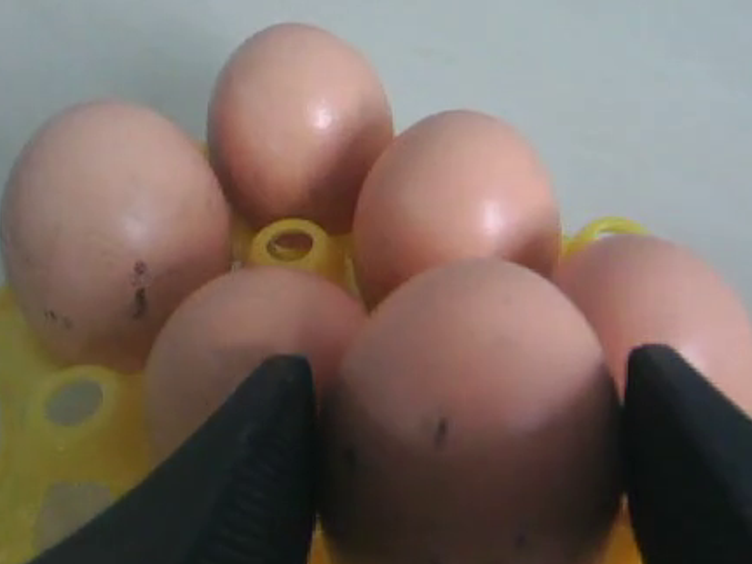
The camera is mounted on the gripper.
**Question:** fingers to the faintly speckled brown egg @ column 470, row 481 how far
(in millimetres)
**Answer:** 20

